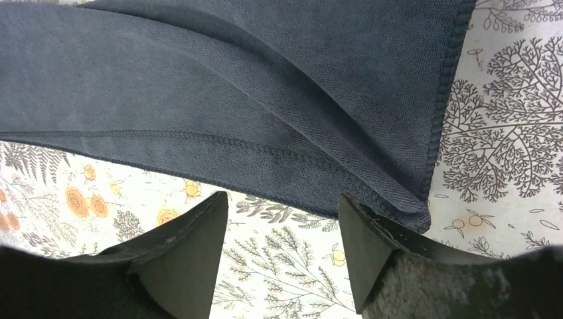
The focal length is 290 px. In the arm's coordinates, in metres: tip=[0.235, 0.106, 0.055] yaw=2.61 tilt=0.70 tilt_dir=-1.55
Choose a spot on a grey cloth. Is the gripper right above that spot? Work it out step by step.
Grey cloth: at (272, 99)
Spot straight below the gripper: (313, 168)
Gap right in the picture ~ -0.026 m
Gap up in the picture ~ 0.045 m
Picture right, in the arm's axes = (cos(yaw), sin(yaw)) = (cos(2.61), sin(2.61)) = (-0.862, 0.507)
Picture up, in the arm's axes = (-sin(yaw), cos(yaw)) = (-0.507, -0.862)
Move = gap right * picture right + gap up * picture up = -0.026 * (-0.862, 0.507) + 0.045 * (-0.507, -0.862) = (0.000, -0.052) m
Target = tip + move = (0.235, 0.106) + (0.000, -0.052) = (0.235, 0.054) m
Length of the move = sqrt(0.000**2 + (-0.052)**2) = 0.052 m
Lined up (within 0.02 m)? 0.052 >= 0.02, so no
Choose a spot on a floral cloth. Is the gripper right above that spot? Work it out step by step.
Floral cloth: at (81, 203)
Spot straight below the gripper: (313, 168)
Gap right in the picture ~ -0.282 m
Gap up in the picture ~ -0.081 m
Picture right, in the arm's axes = (cos(yaw), sin(yaw)) = (cos(2.61), sin(2.61)) = (-0.862, 0.507)
Picture up, in the arm's axes = (-sin(yaw), cos(yaw)) = (-0.507, -0.862)
Move = gap right * picture right + gap up * picture up = -0.282 * (-0.862, 0.507) + (-0.081) * (-0.507, -0.862) = (0.284, -0.073) m
Target = tip + move = (0.235, 0.106) + (0.284, -0.073) = (0.519, 0.033) m
Length of the move = sqrt(0.284**2 + (-0.073)**2) = 0.293 m
Lined up (within 0.02 m)? 0.293 >= 0.02, so no
